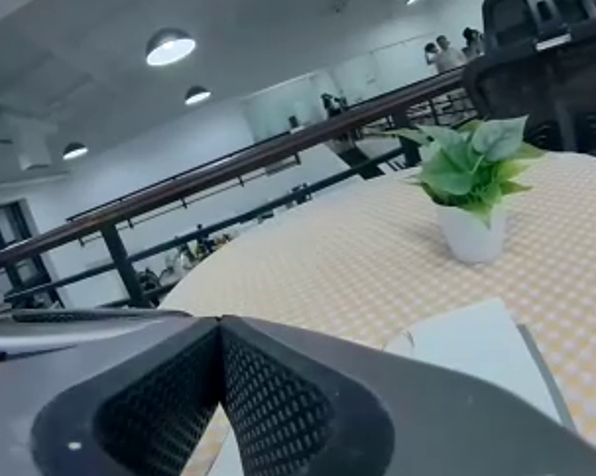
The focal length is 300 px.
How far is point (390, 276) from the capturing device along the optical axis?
483mm

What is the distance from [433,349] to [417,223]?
334 millimetres

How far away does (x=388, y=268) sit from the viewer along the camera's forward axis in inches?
19.90

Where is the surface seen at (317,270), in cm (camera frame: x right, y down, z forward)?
(3.7, 6.1, 58.0)

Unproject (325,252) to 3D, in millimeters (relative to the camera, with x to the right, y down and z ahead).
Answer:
(57, 31, 636)

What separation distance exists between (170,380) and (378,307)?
14.91 inches

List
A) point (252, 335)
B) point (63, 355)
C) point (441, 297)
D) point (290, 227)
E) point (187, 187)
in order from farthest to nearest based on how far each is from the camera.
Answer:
point (187, 187) → point (290, 227) → point (441, 297) → point (252, 335) → point (63, 355)

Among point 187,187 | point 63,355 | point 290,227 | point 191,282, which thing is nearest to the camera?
point 63,355

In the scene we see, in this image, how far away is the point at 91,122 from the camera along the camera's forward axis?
151.41 inches

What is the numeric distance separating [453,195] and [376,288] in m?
0.17

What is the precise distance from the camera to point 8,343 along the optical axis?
0.08 m

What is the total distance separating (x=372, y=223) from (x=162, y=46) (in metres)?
2.42

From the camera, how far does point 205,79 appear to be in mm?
4106

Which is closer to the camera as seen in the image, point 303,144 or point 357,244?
point 357,244

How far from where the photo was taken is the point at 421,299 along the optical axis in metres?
0.41

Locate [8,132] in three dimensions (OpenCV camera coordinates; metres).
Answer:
(-3.974, -1.306, 2.696)

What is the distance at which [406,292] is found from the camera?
43.5cm

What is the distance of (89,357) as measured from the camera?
0.229ft

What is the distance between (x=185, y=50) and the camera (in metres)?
2.23

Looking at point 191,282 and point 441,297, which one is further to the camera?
point 191,282

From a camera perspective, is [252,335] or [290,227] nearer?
[252,335]

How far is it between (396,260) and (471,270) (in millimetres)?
127

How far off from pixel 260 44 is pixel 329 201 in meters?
4.44
